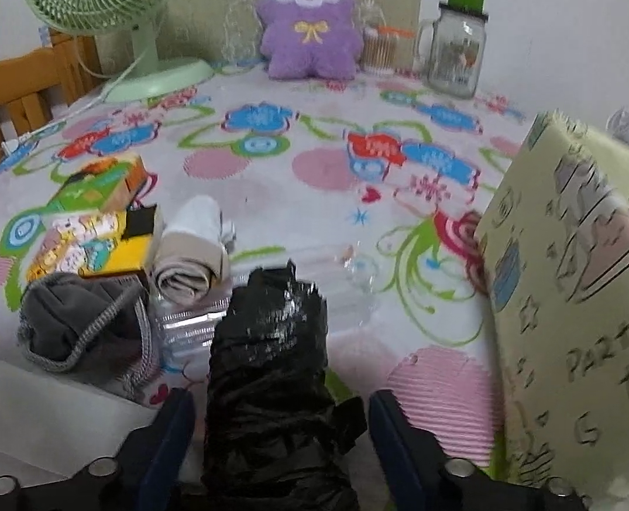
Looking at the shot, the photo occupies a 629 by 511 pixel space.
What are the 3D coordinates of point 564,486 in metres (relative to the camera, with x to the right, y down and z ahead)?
(0.064, 0.053, 0.059)

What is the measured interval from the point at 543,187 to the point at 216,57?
585 mm

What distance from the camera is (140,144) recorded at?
30.0cm

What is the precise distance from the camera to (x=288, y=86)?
424 millimetres

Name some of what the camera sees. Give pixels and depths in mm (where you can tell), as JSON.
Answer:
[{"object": "crumpled black plastic bag", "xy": [277, 431], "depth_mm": 93}, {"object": "table", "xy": [330, 185], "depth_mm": 247}, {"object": "yellow-green box", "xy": [617, 325]}]

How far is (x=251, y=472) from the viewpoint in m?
0.084

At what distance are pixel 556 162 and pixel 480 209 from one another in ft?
0.432

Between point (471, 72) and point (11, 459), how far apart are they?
576 mm

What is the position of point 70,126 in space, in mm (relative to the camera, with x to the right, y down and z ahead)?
(-297, -174, 357)

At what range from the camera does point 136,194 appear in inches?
9.23

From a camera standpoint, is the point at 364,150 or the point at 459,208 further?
the point at 364,150

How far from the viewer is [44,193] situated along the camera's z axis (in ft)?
0.794

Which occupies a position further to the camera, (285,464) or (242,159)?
(242,159)

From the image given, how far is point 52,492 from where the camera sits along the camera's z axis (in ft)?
0.166

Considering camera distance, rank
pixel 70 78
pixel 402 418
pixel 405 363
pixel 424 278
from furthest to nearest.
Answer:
pixel 70 78 → pixel 424 278 → pixel 405 363 → pixel 402 418

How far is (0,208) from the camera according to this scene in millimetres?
230

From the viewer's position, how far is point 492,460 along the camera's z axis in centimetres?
11.6

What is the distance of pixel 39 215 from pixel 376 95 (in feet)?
1.270
